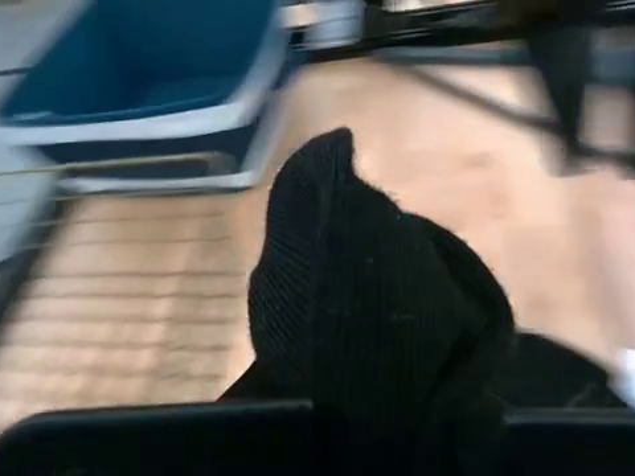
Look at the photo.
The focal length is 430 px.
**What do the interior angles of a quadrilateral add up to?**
The interior angles of a quadrilateral add up to 360 degrees.

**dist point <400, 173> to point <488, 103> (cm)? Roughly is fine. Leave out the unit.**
14

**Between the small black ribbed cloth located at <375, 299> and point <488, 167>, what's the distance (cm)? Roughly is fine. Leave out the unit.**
40

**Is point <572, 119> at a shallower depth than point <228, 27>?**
Yes.

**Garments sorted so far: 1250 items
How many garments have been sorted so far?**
1250 items

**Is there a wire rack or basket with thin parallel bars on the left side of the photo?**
Yes, a wire rack or basket with thin parallel bars is on the left.

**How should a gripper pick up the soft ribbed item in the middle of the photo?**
Pinch a fold of the fabric firmly and lift it slowly so it doesn't slip or snag.

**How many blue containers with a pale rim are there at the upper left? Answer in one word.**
One

